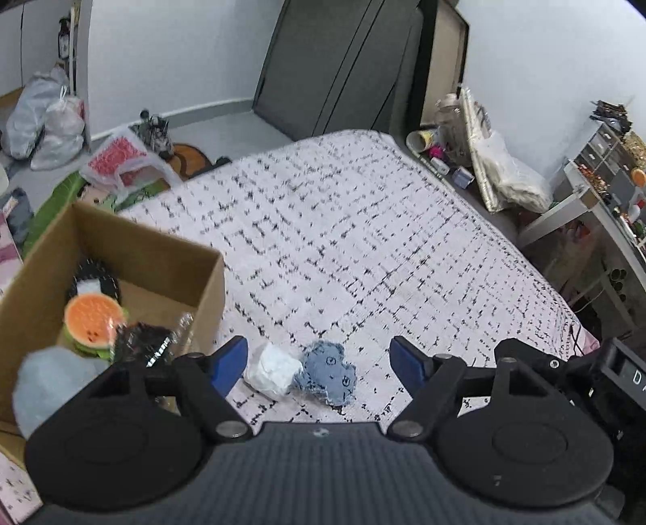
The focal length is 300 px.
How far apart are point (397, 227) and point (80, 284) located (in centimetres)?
40.7

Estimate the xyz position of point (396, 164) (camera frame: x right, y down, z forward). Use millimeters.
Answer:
(150, -206, 557)

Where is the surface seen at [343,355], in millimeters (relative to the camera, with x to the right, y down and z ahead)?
(21, 81, 273)

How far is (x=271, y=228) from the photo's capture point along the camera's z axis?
0.357m

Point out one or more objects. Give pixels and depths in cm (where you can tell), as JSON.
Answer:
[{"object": "patterned bedspread", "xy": [363, 242], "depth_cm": 38.4}, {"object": "cardboard box", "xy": [206, 291]}, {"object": "blue denim soft toy", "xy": [329, 373], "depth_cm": 25.1}, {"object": "burger plush", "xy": [94, 323], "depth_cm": 18.4}, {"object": "desk", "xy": [585, 210]}, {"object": "red-patterned bag", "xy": [120, 163], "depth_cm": 77.9}]

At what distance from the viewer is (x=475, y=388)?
85mm

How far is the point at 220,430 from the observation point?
58mm

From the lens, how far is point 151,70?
0.839 metres

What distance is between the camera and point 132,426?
0.171 feet

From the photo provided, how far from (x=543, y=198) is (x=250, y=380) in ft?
2.546

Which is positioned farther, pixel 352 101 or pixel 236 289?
pixel 352 101

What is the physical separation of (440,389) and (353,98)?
125.8cm

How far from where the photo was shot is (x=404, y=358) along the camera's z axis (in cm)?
12.2

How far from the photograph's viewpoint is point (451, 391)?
2.95 inches

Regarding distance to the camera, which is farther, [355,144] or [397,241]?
[355,144]

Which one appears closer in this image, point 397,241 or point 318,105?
point 397,241

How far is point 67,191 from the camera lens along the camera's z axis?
74.5 centimetres

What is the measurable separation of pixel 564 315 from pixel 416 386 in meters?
0.587
